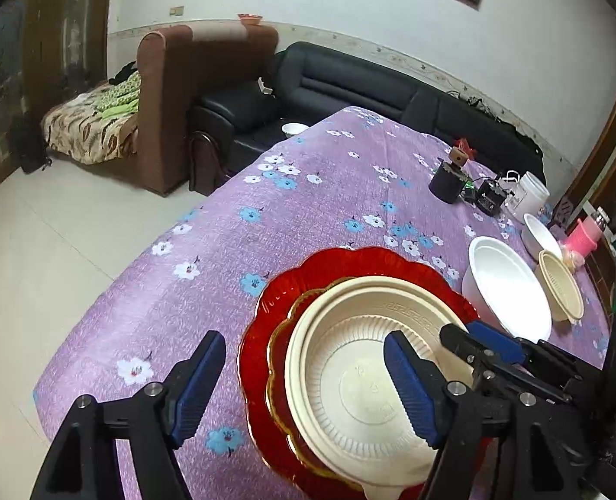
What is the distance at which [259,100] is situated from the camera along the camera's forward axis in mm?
1241

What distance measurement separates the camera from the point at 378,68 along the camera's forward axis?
4.044 ft

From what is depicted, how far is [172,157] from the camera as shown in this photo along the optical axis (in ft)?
3.886

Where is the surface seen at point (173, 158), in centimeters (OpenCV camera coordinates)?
(-69.4, -48.5, 119.6)

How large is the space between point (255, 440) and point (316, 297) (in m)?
0.097

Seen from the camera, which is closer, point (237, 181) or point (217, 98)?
point (237, 181)

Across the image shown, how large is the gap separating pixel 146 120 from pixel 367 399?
135.2 centimetres

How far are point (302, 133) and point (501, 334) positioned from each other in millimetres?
423

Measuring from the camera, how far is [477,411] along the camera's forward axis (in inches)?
2.32

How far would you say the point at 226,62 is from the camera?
3.560 ft

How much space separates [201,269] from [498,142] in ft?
5.496

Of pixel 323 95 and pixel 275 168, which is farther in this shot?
pixel 323 95

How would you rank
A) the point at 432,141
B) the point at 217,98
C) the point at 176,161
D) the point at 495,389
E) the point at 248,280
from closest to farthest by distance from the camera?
the point at 495,389, the point at 248,280, the point at 432,141, the point at 217,98, the point at 176,161

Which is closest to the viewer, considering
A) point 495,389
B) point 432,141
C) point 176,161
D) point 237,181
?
point 495,389

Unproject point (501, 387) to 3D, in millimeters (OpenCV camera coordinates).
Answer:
(89, 61, 85)

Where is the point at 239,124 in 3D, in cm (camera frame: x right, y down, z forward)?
(-31.3, -58.5, 110.6)

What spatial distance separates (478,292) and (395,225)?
0.140 metres

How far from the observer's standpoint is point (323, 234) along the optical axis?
0.279m

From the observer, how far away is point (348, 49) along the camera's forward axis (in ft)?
4.364

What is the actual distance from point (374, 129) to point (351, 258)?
467 mm

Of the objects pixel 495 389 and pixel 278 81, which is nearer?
pixel 495 389

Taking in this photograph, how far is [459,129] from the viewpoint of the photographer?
3.991ft

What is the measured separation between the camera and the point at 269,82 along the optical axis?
1.359 meters
